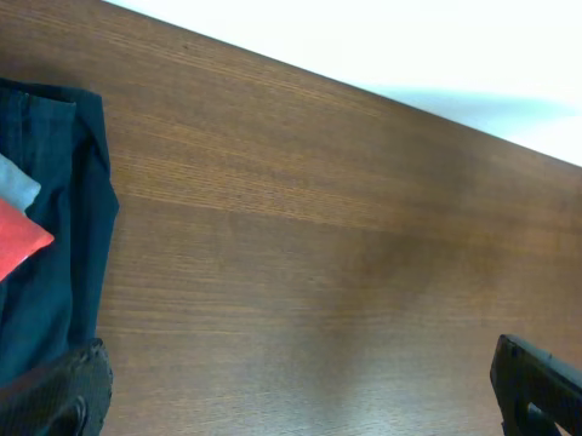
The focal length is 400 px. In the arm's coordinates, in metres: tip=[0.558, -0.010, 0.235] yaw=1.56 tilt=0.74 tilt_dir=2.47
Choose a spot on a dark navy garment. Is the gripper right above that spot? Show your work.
Dark navy garment: at (38, 121)
Where the gripper would land: (151, 290)
Gap right in the picture ≈ -0.076 m
Gap up in the picture ≈ 0.105 m
Picture right, in the arm's axes = (cos(yaw), sin(yaw)) = (cos(1.56), sin(1.56)) = (0.011, 1.000)
Picture up, in the arm's axes = (-sin(yaw), cos(yaw)) = (-1.000, 0.011)
Move = gap right × picture right + gap up × picture up = -0.076 × (0.011, 1.000) + 0.105 × (-1.000, 0.011) = (-0.106, -0.075) m
Target = tip + move = (0.558, -0.010) + (-0.106, -0.075) = (0.452, -0.085) m
Length of the move = √((-0.106)² + (-0.075)²) = 0.130 m
Lined up (within 0.02 m)? 0.130 ≥ 0.02, so no
